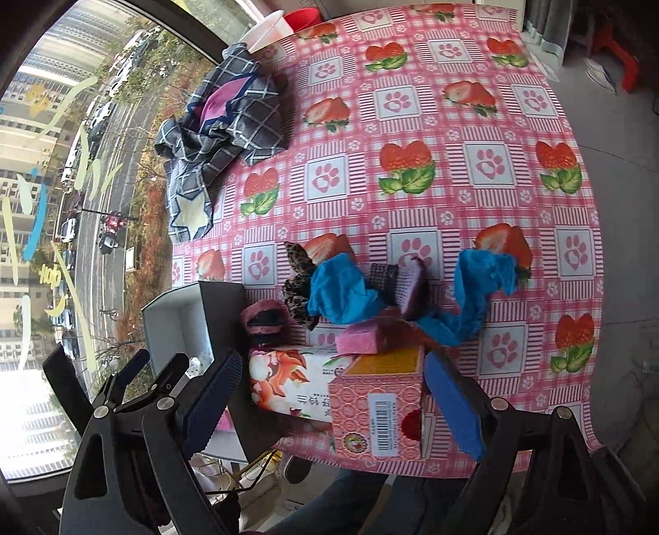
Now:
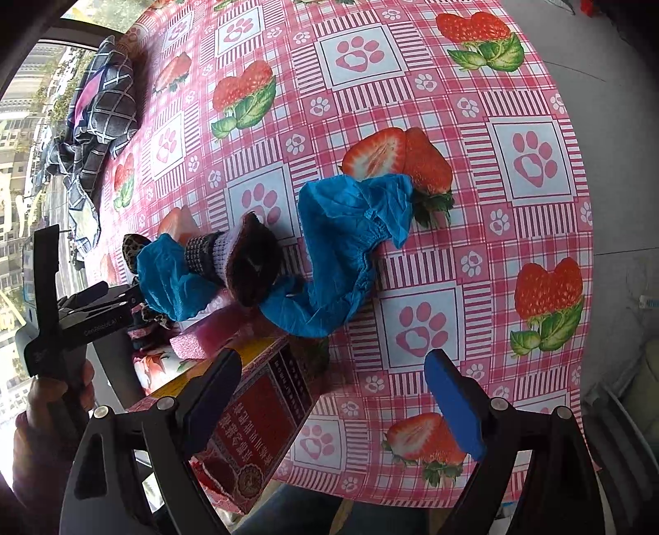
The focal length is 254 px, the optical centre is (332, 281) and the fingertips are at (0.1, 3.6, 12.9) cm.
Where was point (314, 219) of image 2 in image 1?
[464, 273]
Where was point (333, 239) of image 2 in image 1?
[471, 286]
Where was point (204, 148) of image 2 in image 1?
[370, 195]
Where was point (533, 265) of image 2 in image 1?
[567, 316]
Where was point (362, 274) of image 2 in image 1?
[481, 310]
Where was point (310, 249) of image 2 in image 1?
[460, 291]
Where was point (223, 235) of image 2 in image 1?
[402, 268]
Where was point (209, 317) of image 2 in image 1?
[374, 325]
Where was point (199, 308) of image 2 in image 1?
[368, 317]
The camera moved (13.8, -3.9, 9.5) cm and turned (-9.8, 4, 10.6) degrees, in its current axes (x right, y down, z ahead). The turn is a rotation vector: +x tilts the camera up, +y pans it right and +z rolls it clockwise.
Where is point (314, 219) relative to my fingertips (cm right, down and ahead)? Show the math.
Same point in image 1: (464, 273)
Lens distortion: too large to triangulate
Estimated depth ≈ 17.1 cm
Right of the camera = (x − centre x) × depth ÷ focal length = (314 − 332) × 17.1 ÷ 254 = -1.2 cm
Down from the camera = (y − centre y) × depth ÷ focal length = (219 − 281) × 17.1 ÷ 254 = -4.2 cm
Offset = (right, down, depth) − fingertips = (-1.2, -4.2, 17.1) − (0.1, 3.6, 12.9) = (-1.3, -7.8, 4.2) cm
If I closed now, would that point be between the fingertips? no
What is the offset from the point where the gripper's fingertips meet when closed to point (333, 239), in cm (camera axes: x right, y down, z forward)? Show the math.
Same point in image 1: (471, 286)
Lens distortion: too large to triangulate
Estimated depth ≈ 18.0 cm
Right of the camera = (x − centre x) × depth ÷ focal length = (333 − 332) × 18.0 ÷ 254 = 0.1 cm
Down from the camera = (y − centre y) × depth ÷ focal length = (239 − 281) × 18.0 ÷ 254 = -3.0 cm
Offset = (right, down, depth) − fingertips = (0.1, -3.0, 18.0) − (0.1, 3.6, 12.9) = (0.0, -6.6, 5.1) cm
If I closed now, would that point be between the fingertips? no
